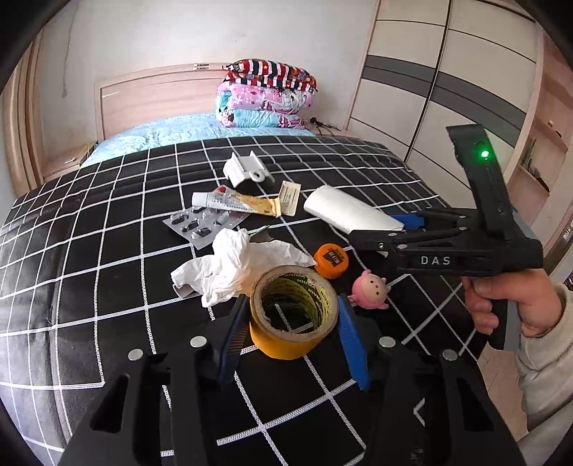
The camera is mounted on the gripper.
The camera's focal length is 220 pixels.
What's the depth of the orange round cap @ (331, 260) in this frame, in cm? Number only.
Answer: 18.3
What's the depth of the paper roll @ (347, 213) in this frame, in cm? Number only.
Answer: 20.9
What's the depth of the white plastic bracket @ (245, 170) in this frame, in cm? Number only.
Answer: 24.9
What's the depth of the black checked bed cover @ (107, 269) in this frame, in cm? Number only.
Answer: 14.1
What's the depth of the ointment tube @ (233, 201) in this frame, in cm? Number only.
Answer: 21.7
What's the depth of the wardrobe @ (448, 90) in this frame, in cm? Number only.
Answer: 105.2
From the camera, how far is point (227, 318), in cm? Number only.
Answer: 9.2
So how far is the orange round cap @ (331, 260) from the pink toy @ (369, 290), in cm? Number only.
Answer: 4.2
